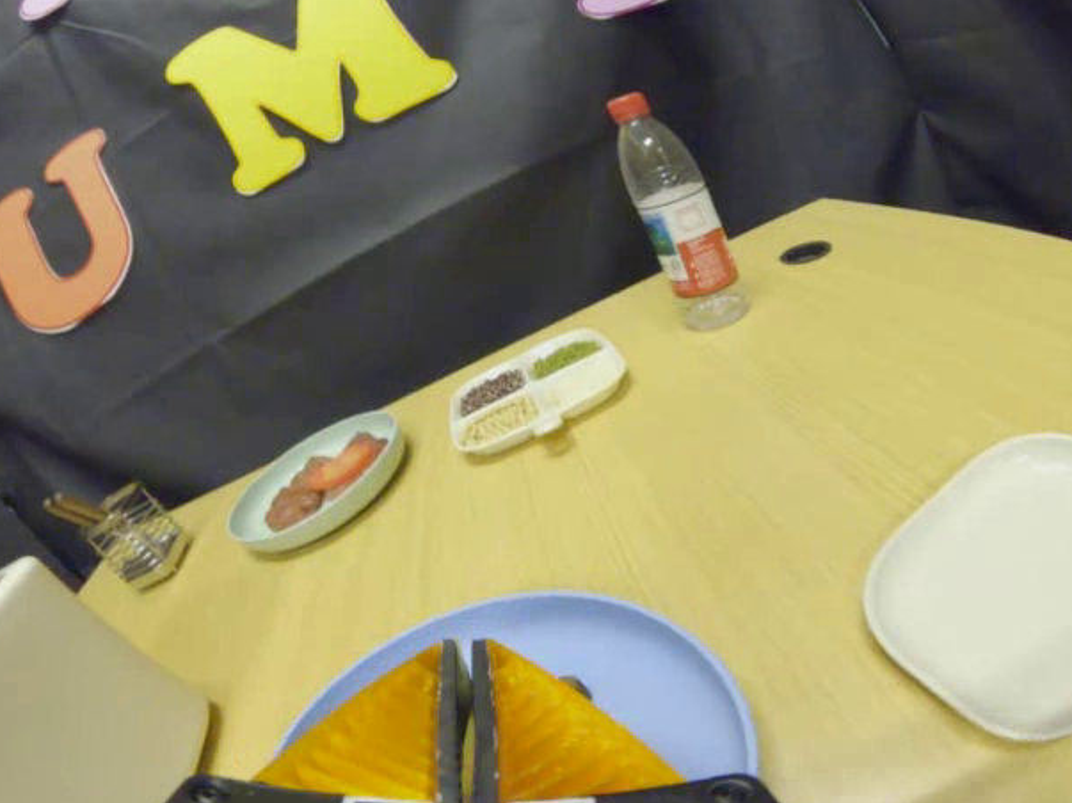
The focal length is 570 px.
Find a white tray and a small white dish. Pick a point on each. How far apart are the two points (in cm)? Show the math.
White tray: pixel (571, 389), depth ≈ 47.9 cm
Small white dish: pixel (248, 519), depth ≈ 52.3 cm
Offset across the image ≈ 34.3 cm
Depth offset = 52.3 − 47.9 = 4.4 cm
Straight-line distance = √(offset across the image² + depth offset²) = √(34.3² + 4.4²) = 34.6 cm
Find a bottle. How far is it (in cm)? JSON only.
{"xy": [674, 208], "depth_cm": 42.2}
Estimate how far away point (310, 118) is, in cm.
68.5
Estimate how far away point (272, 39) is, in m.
0.631
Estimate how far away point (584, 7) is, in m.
0.640
